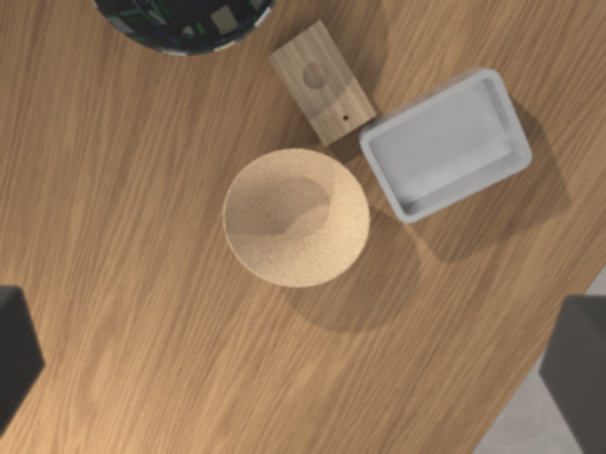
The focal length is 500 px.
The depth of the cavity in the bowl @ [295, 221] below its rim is 4 cm.
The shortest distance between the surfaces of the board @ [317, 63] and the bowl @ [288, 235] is 2 cm.
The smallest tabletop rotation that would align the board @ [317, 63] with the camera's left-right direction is 57 degrees.
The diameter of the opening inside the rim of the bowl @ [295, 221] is 12 cm.
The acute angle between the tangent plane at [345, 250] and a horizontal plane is 51 degrees.
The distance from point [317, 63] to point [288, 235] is 16 cm.
